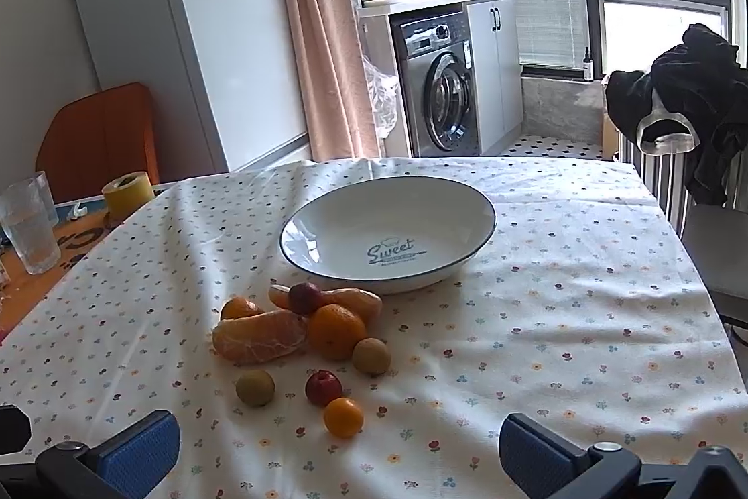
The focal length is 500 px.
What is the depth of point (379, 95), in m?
1.624
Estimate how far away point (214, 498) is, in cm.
28.9
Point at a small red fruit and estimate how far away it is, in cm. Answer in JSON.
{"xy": [324, 386], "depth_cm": 33.8}
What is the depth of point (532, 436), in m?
0.110
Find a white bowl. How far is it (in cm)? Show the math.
Location: (391, 235)
Opposite edges: (282, 252), (495, 219)
Span in the image = √((495 − 282)² + (252 − 219)²) = 216 px
Actual span ≈ 20.0 cm
Depth = focal length × actual span ÷ span in the image = 500 × 20.0 ÷ 216 = 46.3 cm
